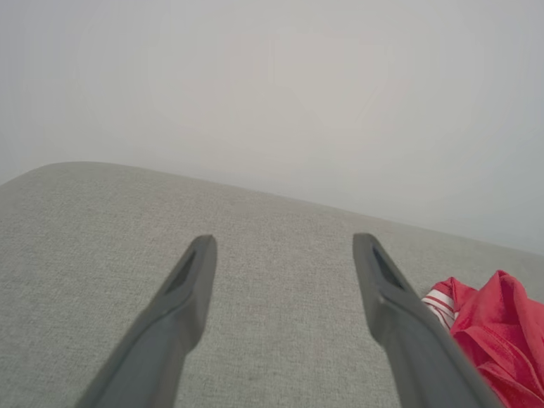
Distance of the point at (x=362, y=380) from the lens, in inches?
9.5 in
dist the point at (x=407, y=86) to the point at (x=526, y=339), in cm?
47.0 cm
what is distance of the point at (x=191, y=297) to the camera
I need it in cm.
8.1 cm
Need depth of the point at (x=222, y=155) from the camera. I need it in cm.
66.6 cm
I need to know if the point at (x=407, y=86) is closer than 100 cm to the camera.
yes
